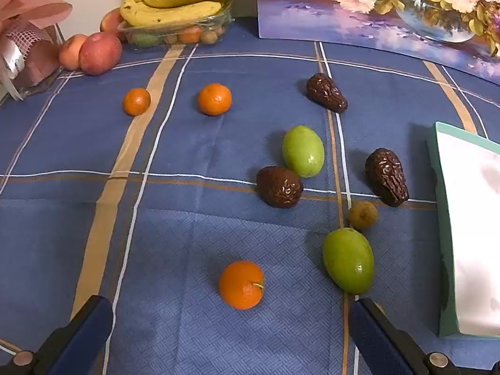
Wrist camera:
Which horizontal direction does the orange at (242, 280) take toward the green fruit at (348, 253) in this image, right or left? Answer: Right
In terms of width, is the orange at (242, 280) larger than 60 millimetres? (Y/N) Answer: N
